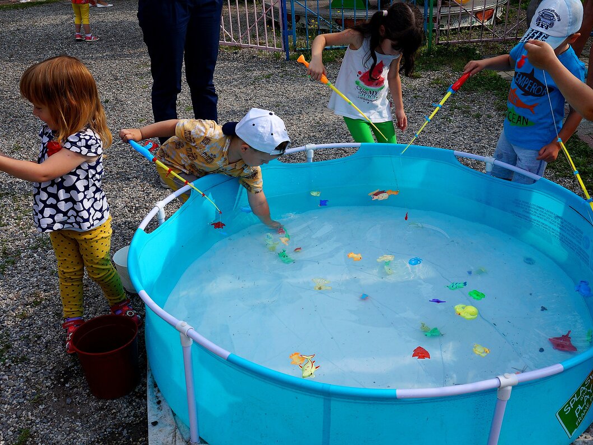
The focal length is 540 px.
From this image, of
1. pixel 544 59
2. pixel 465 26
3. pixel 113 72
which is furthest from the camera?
pixel 465 26

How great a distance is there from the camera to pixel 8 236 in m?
3.61

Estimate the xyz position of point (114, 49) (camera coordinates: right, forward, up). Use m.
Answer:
(-2.66, 7.91, 2.52)

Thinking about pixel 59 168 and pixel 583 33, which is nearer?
pixel 59 168

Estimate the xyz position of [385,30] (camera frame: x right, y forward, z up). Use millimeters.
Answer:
(530, 3245, 1145)

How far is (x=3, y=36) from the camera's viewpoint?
8.71 meters

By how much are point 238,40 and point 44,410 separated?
6.84m

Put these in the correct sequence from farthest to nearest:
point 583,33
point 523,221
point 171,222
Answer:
point 583,33 → point 523,221 → point 171,222

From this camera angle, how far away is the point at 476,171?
3.50 metres

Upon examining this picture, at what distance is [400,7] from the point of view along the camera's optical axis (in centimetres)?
320

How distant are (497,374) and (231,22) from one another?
673 centimetres

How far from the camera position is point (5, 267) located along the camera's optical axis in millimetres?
3306

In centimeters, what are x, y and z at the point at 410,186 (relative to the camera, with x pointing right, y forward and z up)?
(80, 386, 25)

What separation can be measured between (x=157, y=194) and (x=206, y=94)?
32.9 inches

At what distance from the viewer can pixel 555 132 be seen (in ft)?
9.84

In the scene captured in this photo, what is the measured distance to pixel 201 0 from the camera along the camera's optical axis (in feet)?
11.7

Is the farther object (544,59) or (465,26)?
(465,26)

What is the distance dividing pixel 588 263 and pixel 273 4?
25.6 ft

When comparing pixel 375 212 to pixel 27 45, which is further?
pixel 27 45

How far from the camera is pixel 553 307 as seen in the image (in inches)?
114

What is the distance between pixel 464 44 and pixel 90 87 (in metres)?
6.25

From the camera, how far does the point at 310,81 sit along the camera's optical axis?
258 inches

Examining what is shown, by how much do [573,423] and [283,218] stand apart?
2.16m
